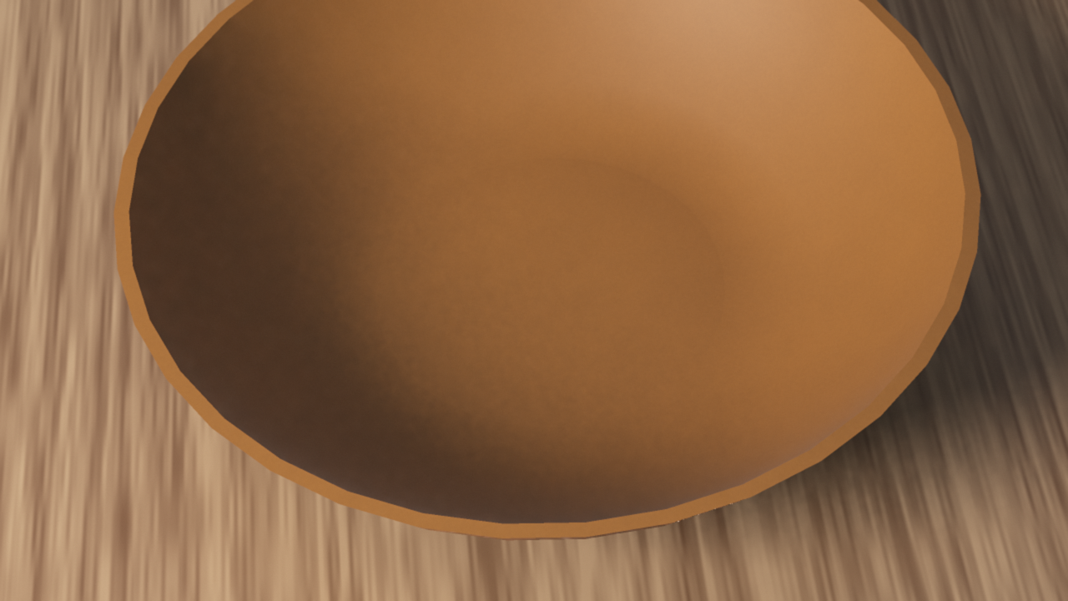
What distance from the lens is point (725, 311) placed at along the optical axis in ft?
1.46

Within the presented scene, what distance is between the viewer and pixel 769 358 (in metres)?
0.43

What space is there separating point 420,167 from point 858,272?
102mm

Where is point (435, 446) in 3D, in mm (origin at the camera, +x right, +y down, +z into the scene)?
(-20, 29, 425)

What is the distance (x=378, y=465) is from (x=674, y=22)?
130 mm

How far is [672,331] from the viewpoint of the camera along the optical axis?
0.44m

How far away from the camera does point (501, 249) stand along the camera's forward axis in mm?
457

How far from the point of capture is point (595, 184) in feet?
1.54

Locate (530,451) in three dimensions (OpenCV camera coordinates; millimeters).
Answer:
(-1, 30, 423)

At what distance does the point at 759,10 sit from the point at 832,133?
3.4cm

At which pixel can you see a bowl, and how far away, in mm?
(546,247), 457 mm

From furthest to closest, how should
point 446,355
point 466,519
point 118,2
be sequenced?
point 118,2 → point 446,355 → point 466,519

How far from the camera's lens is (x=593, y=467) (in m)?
0.42

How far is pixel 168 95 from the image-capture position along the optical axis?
0.44m

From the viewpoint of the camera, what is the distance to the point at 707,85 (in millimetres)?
474

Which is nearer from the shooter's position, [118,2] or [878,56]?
[878,56]

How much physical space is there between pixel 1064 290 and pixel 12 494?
0.726 feet
